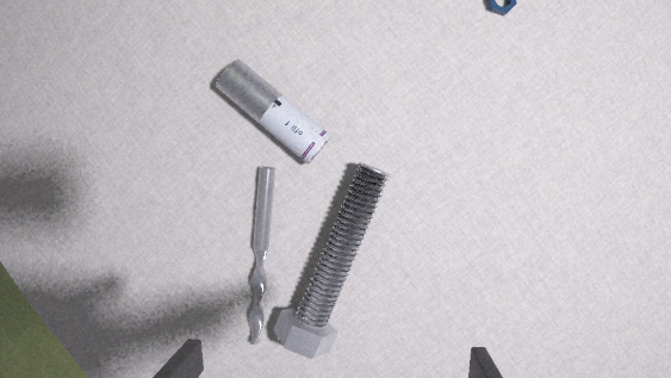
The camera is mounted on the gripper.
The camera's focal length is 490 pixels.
In the left-right direction, the drill bit is displaced from the claw by 5.3cm to the left.
Right now, the bolt is 15.2cm from the gripper tips.
The fingertips would draw level with the drill bit after a forward move of 16.3cm.
The approach-axis offset between the TCP and point column 135, row 146 is 16.9cm.
In this image, the depth of the battery is roughly 26.3cm.
The straight-line distance between the gripper tips and point column 514, row 105 is 21.6cm.
Centering the claw on the battery means moving it 4.3cm to the left and 7.5cm up.
